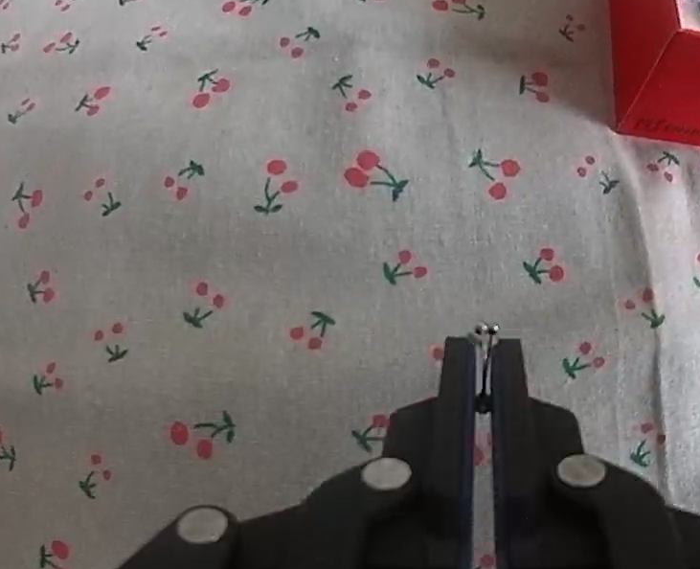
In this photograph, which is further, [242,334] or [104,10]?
[104,10]

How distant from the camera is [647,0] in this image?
0.151 metres

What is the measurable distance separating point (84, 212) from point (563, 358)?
154 millimetres

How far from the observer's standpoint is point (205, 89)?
7.39 inches

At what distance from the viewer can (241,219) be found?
0.173 metres

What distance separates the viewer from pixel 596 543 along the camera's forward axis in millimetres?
65

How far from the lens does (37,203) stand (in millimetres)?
183

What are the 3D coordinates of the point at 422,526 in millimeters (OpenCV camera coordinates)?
(8, 31, 72)

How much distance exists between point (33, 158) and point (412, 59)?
14.0 cm

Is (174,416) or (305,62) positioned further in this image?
(305,62)

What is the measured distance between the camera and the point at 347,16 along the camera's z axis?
192 millimetres

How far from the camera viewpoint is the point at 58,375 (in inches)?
6.51

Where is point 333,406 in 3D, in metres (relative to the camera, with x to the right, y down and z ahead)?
(-0.005, 0.033, 0.157)

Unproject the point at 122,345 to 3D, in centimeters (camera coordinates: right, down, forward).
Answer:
(-6.8, 1.9, 16.6)

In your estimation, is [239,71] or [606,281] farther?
[239,71]

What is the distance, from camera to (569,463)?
74 mm

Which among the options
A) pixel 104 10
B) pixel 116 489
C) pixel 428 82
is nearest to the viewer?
pixel 116 489

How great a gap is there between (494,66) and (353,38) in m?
0.049

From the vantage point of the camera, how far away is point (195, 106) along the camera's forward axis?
0.186m

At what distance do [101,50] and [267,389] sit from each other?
14.2 cm

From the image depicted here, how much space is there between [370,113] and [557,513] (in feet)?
0.456

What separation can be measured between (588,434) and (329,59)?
0.142 meters

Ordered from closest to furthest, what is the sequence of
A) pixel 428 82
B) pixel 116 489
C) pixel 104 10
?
pixel 116 489 → pixel 428 82 → pixel 104 10
